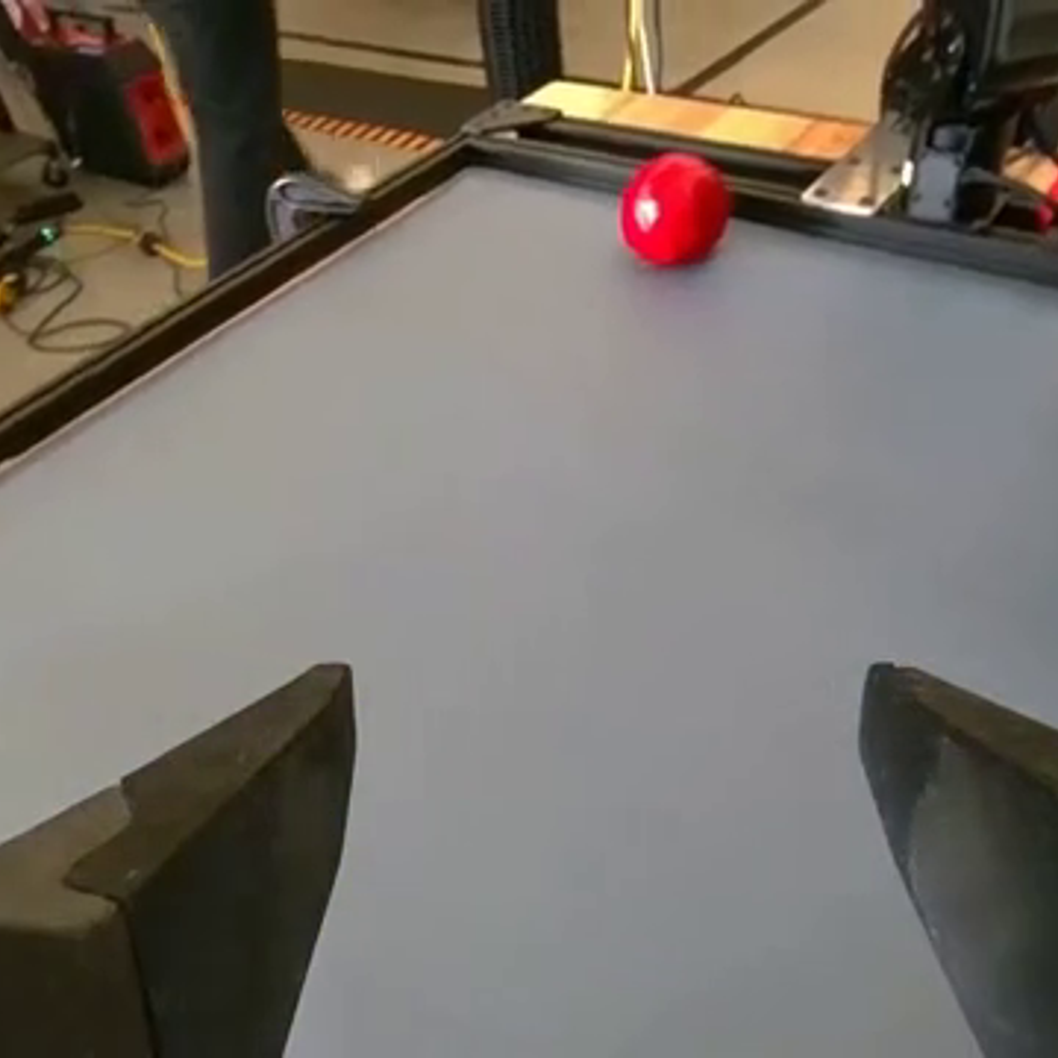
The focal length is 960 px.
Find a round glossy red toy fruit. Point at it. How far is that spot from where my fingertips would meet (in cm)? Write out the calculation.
Where the fingertips would meet: at (613, 706), depth ≈ 11.0 cm
Round glossy red toy fruit: at (677, 201), depth ≈ 59.3 cm
Forward = object depth − fingertip depth = 59.3 − 11.0 = 48.3 cm
Right of the fingertips ≈ 8.5 cm
Down from the fingertips ≈ -23.0 cm
Total distance = √(forward² + right² + down²) = √(48.3² + 8.5² + (-23.0)²) = 54.2 cm
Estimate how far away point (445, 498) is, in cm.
48.3
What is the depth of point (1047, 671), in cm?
37.2
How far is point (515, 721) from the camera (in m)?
0.383
